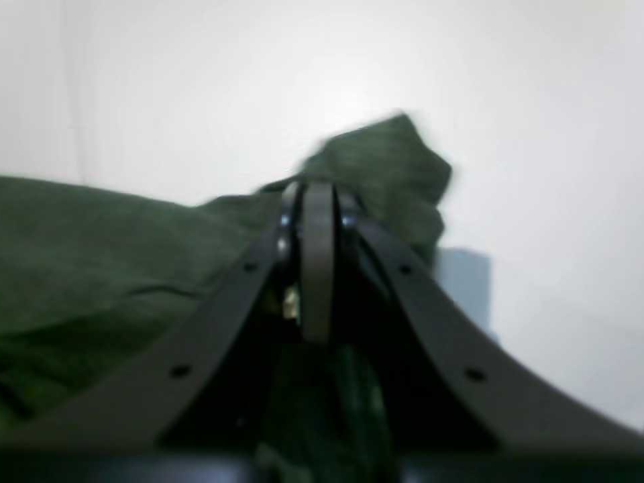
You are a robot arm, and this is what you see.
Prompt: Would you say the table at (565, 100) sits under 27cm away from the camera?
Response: Yes

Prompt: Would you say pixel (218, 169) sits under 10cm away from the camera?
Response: No

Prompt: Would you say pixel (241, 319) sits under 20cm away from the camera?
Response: Yes

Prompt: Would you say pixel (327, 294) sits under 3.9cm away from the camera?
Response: No

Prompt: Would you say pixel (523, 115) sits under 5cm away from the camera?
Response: No

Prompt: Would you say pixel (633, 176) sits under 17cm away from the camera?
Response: Yes

